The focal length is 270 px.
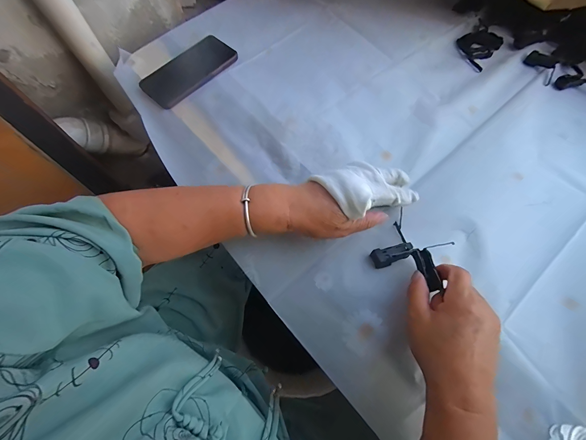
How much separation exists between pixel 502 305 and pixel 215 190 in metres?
0.347

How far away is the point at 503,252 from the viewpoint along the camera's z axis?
1.066ft

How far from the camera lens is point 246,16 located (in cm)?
50.8

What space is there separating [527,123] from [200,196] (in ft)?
1.646

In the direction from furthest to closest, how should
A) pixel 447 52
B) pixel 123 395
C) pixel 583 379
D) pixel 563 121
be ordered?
pixel 447 52 → pixel 563 121 → pixel 583 379 → pixel 123 395

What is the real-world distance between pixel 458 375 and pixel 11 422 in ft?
0.970

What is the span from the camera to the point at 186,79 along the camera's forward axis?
45.1cm

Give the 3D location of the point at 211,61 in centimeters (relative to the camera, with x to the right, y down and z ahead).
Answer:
(-14.3, -27.7, 46.5)

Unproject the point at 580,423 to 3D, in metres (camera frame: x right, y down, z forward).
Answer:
(0.288, 0.203, 0.266)

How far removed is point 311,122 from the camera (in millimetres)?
415

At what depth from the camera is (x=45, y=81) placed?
517 mm

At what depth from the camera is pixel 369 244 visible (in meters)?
0.338

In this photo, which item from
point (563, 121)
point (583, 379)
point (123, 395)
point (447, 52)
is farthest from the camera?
point (447, 52)

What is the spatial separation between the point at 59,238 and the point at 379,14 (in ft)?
1.995

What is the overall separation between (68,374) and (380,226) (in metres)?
0.329

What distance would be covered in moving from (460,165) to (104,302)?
0.460 m

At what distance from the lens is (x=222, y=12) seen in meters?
0.516

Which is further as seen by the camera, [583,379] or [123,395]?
[583,379]

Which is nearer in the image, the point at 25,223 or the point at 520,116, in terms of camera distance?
the point at 25,223

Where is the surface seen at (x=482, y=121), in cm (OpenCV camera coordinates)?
(30.0, -15.6, 42.3)

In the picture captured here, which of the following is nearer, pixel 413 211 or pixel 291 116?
pixel 413 211

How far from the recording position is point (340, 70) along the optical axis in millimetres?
454

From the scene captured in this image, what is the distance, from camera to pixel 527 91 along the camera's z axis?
1.462 feet
